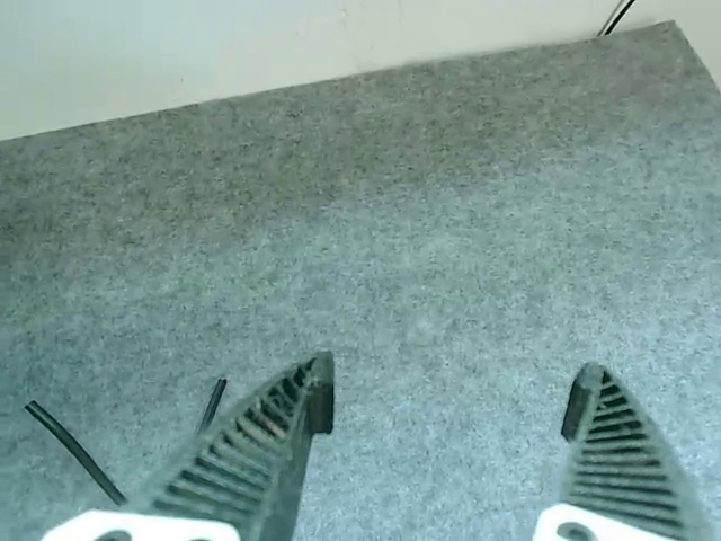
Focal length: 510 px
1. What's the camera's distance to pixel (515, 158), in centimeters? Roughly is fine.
about 37 centimeters
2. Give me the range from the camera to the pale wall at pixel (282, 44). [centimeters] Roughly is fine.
about 35 centimeters
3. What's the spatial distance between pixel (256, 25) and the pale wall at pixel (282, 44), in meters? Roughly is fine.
about 0.02 meters
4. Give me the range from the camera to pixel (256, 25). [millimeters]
about 332 millimeters
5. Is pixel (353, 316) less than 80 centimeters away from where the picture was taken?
yes
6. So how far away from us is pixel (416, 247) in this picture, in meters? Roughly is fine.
about 0.34 meters
